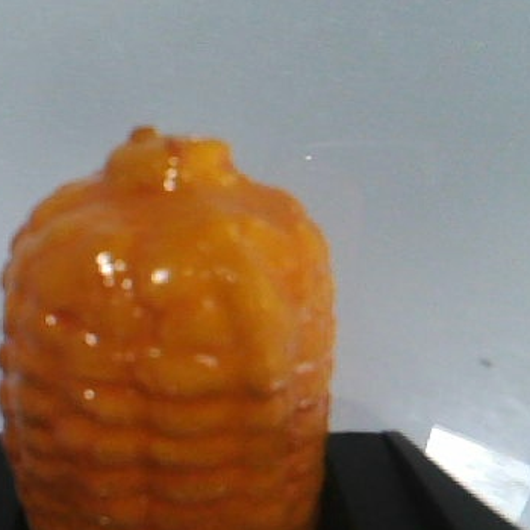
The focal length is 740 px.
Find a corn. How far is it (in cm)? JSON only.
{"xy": [164, 356], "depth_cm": 8.2}
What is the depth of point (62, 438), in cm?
8.6
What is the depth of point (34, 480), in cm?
9.0
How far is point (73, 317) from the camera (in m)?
0.083
